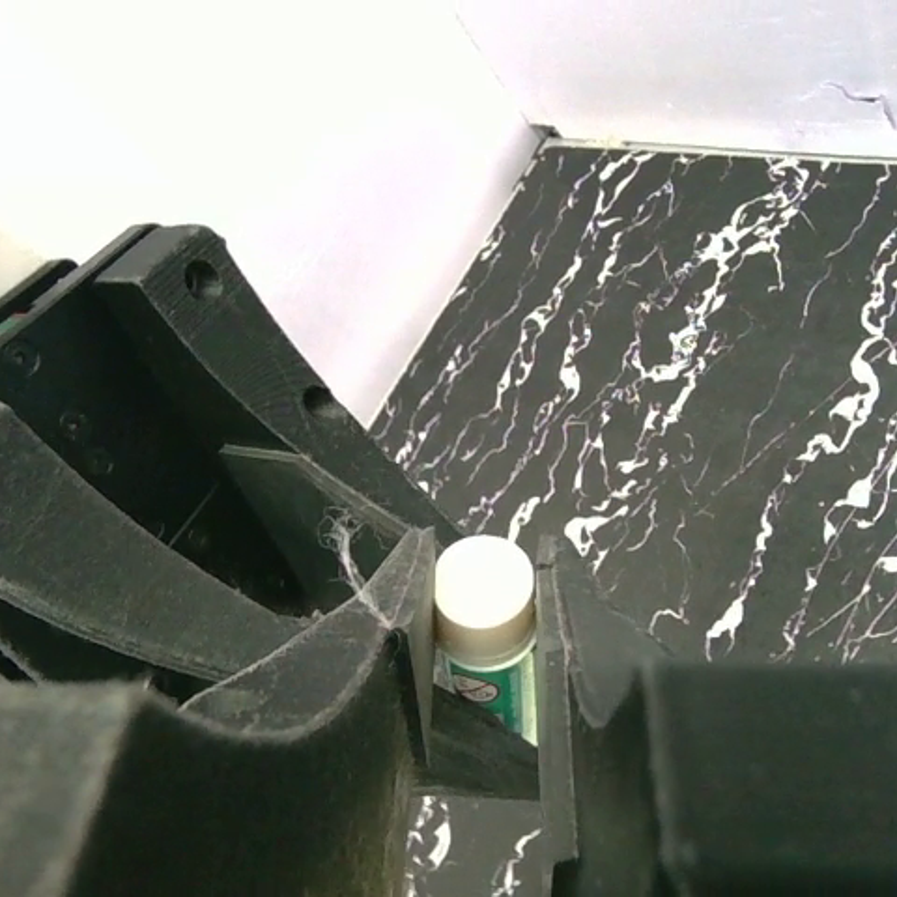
Q: how far are the fingertips from the small white cap? No need to be exact.
Answer: 11 mm
